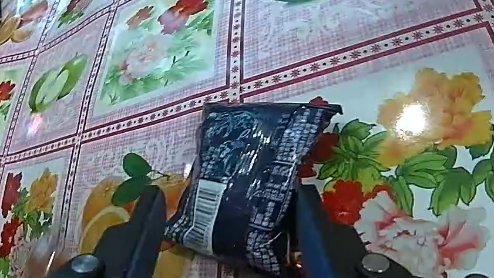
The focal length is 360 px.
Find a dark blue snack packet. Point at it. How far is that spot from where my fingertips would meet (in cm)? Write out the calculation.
Where the fingertips would meet: pixel (232, 201), depth ~ 12.9 cm
Dark blue snack packet: pixel (228, 216), depth ~ 12.0 cm
Ahead = object depth - fingertip depth = 12.0 - 12.9 = -0.9 cm
Right of the fingertips ~ -0.1 cm
Down from the fingertips ~ 0.3 cm
Total distance = sqrt(ahead**2 + right**2 + down**2) = sqrt((-0.9)**2 + (-0.1)**2 + 0.3**2) = 1.0 cm
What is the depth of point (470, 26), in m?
0.12
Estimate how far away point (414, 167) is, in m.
0.11
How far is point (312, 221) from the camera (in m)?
0.10
